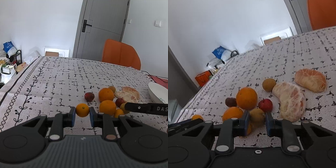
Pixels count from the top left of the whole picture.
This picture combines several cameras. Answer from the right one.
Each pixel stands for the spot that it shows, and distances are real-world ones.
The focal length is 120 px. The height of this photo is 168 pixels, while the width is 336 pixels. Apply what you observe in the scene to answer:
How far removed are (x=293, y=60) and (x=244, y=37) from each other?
165.5cm

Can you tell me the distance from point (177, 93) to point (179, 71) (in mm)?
508

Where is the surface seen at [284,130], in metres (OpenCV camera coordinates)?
(0.023, 0.033, 0.078)

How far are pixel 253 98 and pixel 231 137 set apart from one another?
0.143m

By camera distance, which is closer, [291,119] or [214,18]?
[291,119]

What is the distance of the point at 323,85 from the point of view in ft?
0.545

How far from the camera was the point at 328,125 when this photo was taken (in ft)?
0.396

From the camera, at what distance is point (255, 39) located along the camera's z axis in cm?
175.0

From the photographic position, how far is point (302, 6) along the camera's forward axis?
4.015ft

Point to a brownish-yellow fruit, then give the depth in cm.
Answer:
(257, 115), 16.7 cm

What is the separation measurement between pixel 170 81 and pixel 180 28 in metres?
1.108

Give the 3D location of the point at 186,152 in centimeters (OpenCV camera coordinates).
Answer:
(-3.5, 3.5, 4.8)

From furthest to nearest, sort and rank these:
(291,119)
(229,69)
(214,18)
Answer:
(214,18)
(229,69)
(291,119)

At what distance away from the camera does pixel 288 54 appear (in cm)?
32.0

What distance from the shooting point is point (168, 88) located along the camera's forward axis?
82.12 inches

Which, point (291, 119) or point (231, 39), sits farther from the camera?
point (231, 39)

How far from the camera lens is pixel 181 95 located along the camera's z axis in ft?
7.793

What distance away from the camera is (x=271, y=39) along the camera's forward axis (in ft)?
5.371
